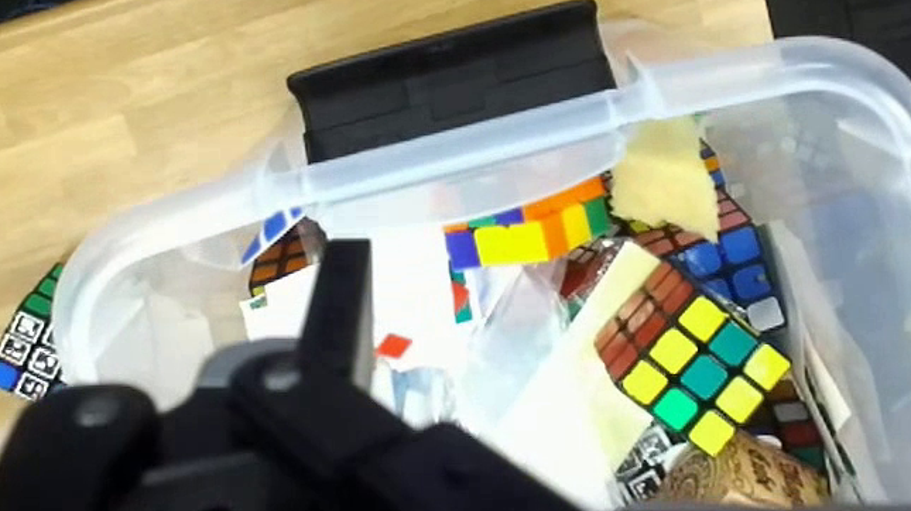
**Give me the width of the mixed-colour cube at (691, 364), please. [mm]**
Around 75 millimeters, I'd say.

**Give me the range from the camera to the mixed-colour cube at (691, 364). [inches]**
About 17.4 inches from the camera.

